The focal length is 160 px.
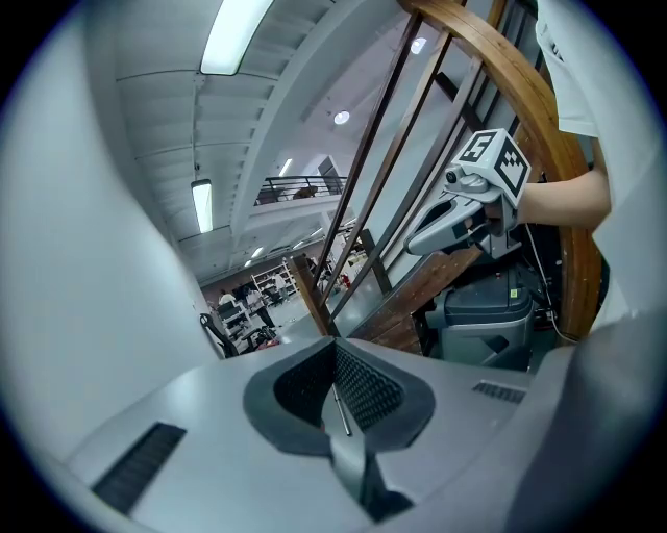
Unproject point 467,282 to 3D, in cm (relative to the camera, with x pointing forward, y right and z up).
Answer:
(79.0, 81.1, -11.7)

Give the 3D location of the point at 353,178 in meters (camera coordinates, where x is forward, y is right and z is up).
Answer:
(0.917, 0.122, 0.537)

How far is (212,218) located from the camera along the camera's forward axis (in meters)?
1.715

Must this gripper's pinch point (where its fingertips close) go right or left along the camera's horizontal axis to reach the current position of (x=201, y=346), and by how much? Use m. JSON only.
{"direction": "left", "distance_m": 1.355}

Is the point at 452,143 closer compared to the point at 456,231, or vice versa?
the point at 456,231

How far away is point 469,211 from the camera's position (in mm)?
138

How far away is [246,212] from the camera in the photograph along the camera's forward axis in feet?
8.219

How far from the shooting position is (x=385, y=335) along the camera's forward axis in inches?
52.79

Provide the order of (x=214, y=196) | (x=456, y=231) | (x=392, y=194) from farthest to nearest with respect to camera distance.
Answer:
(x=392, y=194) → (x=214, y=196) → (x=456, y=231)

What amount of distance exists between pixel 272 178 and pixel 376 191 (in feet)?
13.882

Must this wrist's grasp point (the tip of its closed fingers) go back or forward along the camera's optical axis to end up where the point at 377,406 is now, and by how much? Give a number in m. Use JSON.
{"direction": "back", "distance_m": 0.044}

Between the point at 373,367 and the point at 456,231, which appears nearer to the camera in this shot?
the point at 373,367

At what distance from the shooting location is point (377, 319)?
132.6 centimetres

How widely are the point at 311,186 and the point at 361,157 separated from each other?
442.6cm

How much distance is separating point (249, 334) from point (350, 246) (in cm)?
184.5

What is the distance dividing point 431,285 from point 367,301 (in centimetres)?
236.3

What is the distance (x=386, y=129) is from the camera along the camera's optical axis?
209.4cm

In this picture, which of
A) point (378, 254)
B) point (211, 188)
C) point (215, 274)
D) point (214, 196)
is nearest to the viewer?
point (378, 254)

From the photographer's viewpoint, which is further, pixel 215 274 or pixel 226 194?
pixel 215 274

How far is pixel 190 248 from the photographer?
2.504m

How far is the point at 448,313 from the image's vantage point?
0.732 m

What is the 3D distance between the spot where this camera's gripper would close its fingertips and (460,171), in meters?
0.241

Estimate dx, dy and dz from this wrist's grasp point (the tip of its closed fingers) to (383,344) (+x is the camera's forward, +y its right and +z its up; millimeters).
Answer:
(1289, 464, -732)

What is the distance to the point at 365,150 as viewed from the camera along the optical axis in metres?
0.796

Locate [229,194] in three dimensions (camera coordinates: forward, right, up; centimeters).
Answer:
(205.0, -161.1, 107.3)

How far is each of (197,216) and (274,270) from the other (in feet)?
13.769

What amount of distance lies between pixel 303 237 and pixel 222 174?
397.8 cm
